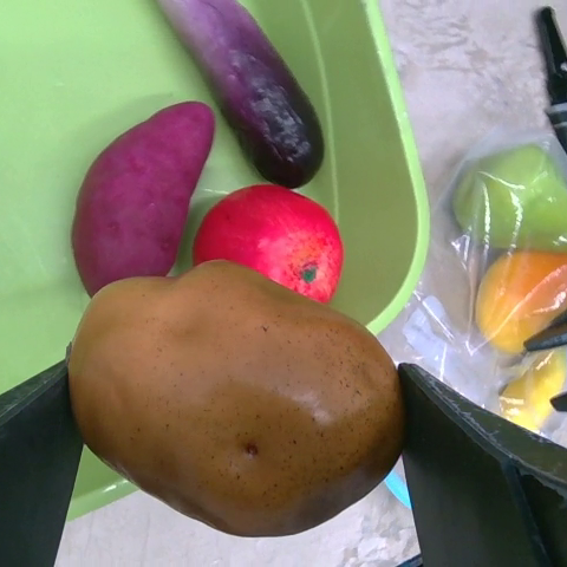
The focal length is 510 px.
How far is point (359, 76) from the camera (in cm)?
26.4
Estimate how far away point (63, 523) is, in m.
0.12
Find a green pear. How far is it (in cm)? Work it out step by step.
Position in the image: (519, 212)
Opposite edges: (510, 150), (529, 247)
Apparent span = √((529 − 510)² + (247 − 150)²) = 99 px
Actual span ≈ 6.8 cm
Distance from the camera = focal length × actual span / apparent span = 510 × 6.8 / 99 = 35.0 cm
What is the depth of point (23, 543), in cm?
10.1
